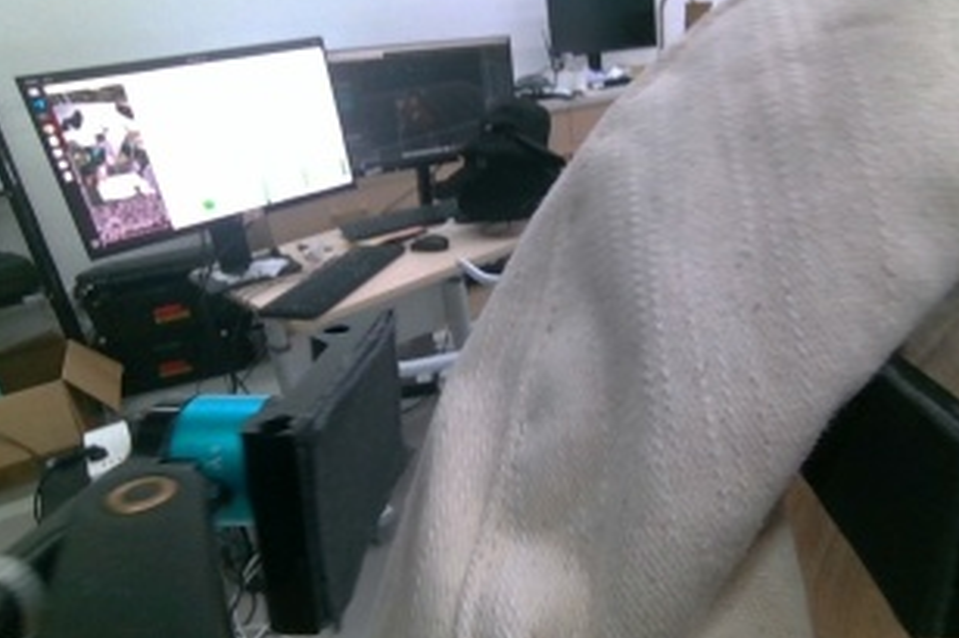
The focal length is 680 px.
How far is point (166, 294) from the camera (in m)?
2.451
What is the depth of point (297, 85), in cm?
156.3
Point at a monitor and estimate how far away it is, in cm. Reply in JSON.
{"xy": [191, 138], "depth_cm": 145.2}
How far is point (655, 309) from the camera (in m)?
0.091
